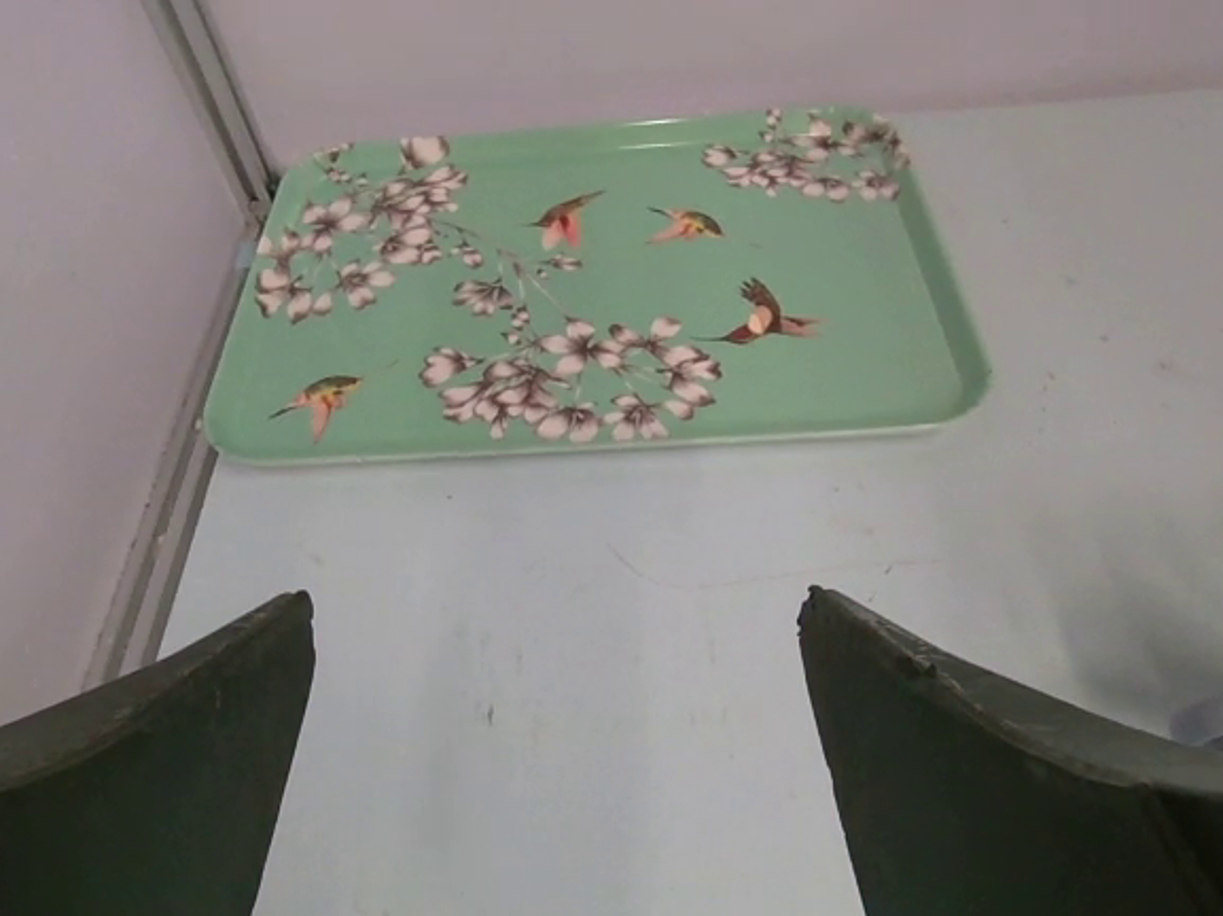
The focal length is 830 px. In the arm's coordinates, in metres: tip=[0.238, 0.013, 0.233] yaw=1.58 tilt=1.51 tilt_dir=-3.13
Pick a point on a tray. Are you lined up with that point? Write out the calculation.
Tray: at (717, 276)
Where the gripper would land if lowered vertically: (620, 891)
Gap right in the image ~ 0.078 m
Gap up in the image ~ 0.359 m
Image right, in the arm's axes = (cos(yaw), sin(yaw)) = (cos(1.58), sin(1.58)) = (-0.009, 1.000)
Image up, in the arm's axes = (-sin(yaw), cos(yaw)) = (-1.000, -0.009)
Move = gap right * image right + gap up * image up = 0.078 * (-0.009, 1.000) + 0.359 * (-1.000, -0.009) = (-0.360, 0.075) m
New position = tip + move = (0.238, 0.013) + (-0.360, 0.075) = (-0.122, 0.088) m
Length of the move = sqrt((-0.360)**2 + 0.075**2) = 0.368 m
Lined up (within 0.02 m)? 0.368 >= 0.02, so no
